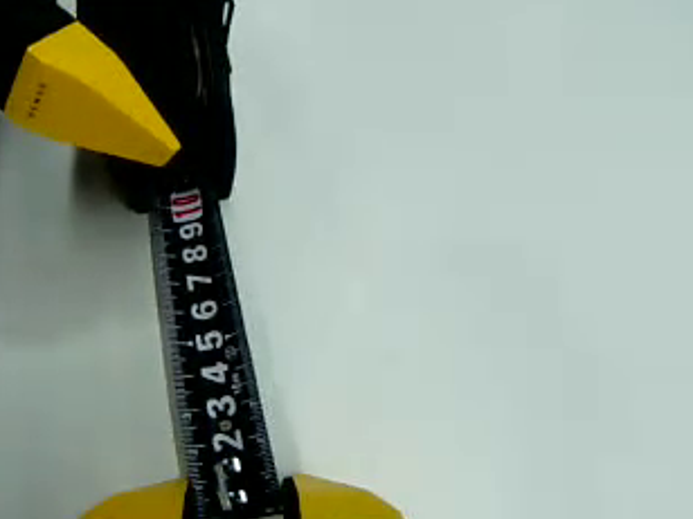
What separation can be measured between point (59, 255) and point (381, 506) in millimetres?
136

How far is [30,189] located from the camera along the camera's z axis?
0.159 m

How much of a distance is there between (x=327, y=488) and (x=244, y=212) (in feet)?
0.332

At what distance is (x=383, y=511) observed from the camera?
91 mm

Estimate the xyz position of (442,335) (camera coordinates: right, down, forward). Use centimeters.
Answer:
(3.2, 2.5, 15.4)

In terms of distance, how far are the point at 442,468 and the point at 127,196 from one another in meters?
0.142

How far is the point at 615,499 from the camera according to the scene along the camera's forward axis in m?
0.133

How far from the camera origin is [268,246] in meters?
0.161

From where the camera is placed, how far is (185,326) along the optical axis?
124 millimetres

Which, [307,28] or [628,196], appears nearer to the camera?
[628,196]

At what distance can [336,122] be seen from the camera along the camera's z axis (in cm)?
19.2

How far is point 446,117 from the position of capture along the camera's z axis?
20.3 cm

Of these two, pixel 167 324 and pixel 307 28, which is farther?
pixel 307 28

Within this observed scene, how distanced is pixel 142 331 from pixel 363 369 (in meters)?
0.071

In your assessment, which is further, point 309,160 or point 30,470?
point 309,160

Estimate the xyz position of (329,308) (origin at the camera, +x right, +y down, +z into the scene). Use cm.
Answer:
(-0.5, 1.6, 15.3)

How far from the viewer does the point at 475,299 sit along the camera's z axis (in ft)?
0.529
